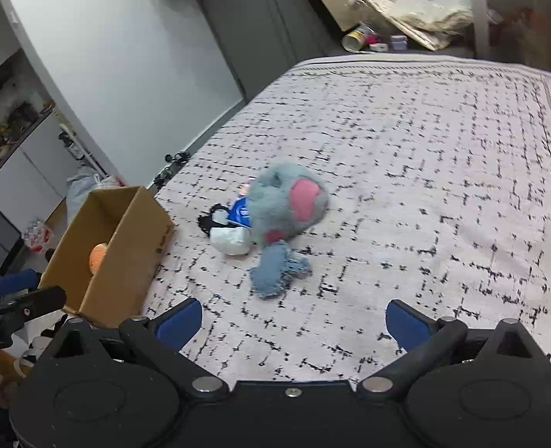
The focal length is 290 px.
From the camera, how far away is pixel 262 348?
0.270 metres

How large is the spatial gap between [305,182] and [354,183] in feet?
0.235

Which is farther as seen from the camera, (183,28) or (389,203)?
(183,28)

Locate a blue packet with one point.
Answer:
(240,212)

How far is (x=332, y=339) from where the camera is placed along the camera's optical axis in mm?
243

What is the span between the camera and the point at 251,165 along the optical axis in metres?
0.481

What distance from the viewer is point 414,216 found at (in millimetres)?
260

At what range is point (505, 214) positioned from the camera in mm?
222

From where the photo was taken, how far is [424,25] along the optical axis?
0.603 m

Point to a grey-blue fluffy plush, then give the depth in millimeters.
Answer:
(285, 208), 307 millimeters

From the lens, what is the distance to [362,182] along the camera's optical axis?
1.109ft

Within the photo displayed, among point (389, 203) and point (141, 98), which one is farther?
point (141, 98)

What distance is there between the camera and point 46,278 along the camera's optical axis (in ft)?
1.142

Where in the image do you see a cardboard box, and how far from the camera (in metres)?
(129, 243), 0.354 metres

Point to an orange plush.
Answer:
(97, 258)

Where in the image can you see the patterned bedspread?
[421,150]

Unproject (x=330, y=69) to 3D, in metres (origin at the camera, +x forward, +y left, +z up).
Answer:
(0.637, -0.130, 0.384)

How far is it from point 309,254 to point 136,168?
52.84 inches

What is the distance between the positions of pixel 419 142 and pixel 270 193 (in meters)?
0.222

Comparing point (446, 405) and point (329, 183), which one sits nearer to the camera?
point (446, 405)

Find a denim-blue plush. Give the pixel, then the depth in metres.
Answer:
(279, 272), 0.298 metres

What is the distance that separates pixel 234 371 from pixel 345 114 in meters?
0.438

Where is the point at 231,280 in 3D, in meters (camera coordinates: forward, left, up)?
(0.341, 0.053, -0.067)
